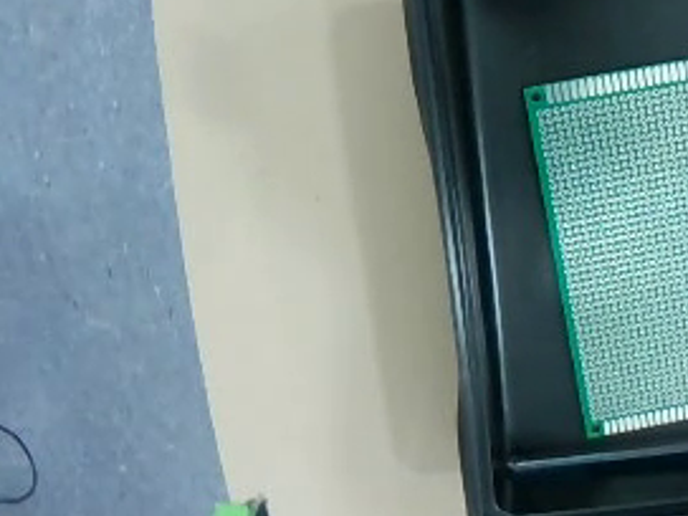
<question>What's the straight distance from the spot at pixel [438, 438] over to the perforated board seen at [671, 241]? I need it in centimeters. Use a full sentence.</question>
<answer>The Euclidean distance from the spot at pixel [438, 438] to the perforated board seen at [671, 241] measures 10.2 centimeters.</answer>
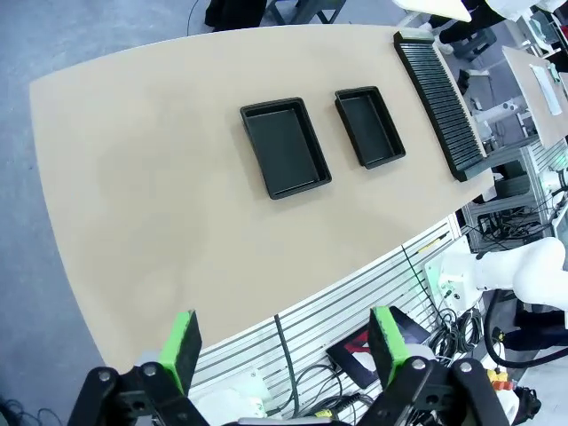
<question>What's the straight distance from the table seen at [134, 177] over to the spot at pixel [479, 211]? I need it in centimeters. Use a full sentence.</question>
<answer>The Euclidean distance from the table seen at [134, 177] to the spot at pixel [479, 211] measures 204.9 centimeters.</answer>
